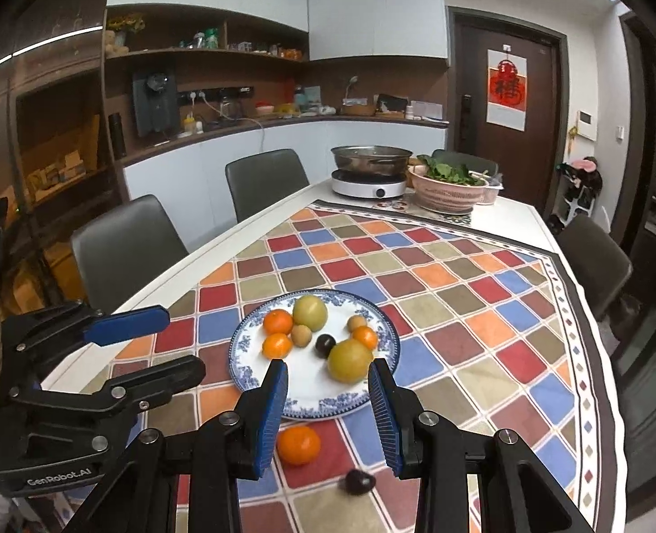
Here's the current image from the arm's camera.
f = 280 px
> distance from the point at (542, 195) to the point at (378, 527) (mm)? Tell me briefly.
Around 2515mm.
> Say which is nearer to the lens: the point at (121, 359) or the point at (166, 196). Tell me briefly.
It's the point at (121, 359).
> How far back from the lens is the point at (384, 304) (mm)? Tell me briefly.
Looks like 414mm.
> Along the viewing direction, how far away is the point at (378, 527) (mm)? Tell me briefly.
The depth is 154mm.
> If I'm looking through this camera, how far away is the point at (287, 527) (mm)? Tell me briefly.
I'd estimate 156mm.
